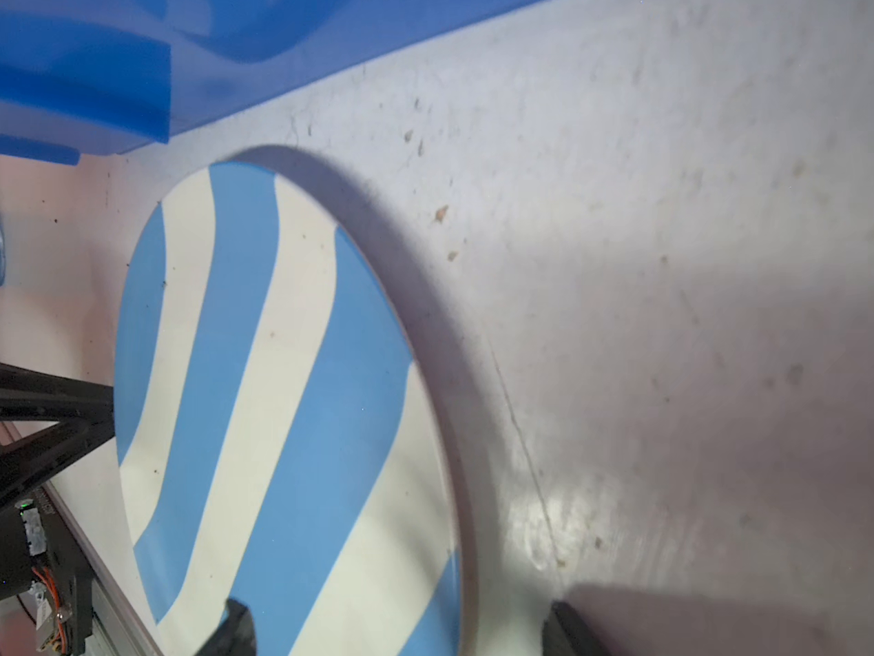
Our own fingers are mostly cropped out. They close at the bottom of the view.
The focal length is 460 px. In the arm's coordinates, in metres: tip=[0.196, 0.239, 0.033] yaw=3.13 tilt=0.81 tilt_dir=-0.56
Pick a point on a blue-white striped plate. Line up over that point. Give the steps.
Blue-white striped plate: pixel (291, 504)
Spot straight below the gripper: (435, 601)
Error right in the image ≈ -0.057 m
Error up in the image ≈ 0.006 m
Image right, in the arm's axes = (cos(yaw), sin(yaw)) = (cos(3.13), sin(3.13)) = (-1.000, 0.012)
Image up, in the arm's axes = (-sin(yaw), cos(yaw)) = (-0.012, -1.000)
Move = error right × image right + error up × image up = -0.057 × (-1.000, 0.012) + 0.006 × (-0.012, -1.000) = (0.057, -0.007) m
Goal = tip + move = (0.196, 0.239) + (0.057, -0.007) = (0.253, 0.232) m
Distance to move = √(0.057² + (-0.007)²) = 0.057 m
Lined up before the move (within 0.02 m)? 0.057 ≥ 0.02, so no
